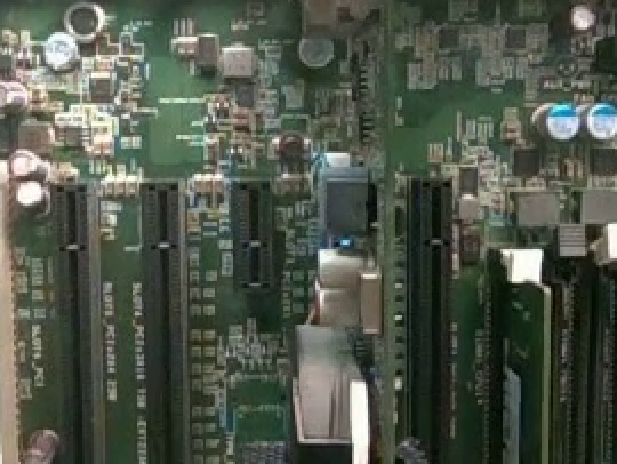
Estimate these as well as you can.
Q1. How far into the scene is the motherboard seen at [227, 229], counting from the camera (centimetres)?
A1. 21.1cm

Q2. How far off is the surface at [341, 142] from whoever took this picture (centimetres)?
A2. 21.0cm

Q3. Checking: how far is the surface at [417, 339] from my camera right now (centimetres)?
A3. 21.3cm

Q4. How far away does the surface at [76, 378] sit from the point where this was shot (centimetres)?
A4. 21.1cm

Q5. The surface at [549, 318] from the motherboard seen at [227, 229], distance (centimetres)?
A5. 7.5cm

